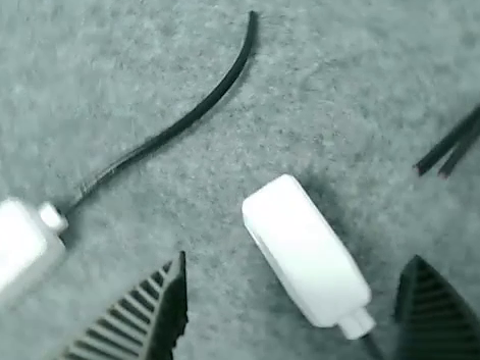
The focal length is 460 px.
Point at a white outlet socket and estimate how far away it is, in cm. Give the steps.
Pixel: (307, 251)
Edges: (262, 188), (361, 337)
Size in the image = √((361 - 262)² + (337 - 188)²) = 179 px
Real size ≈ 5.9 cm
Distance = focal length · real size / size in the image = 460 · 5.9 / 179 = 15.2 cm
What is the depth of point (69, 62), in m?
0.23
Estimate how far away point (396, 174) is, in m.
0.18
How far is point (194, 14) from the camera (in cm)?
22.8
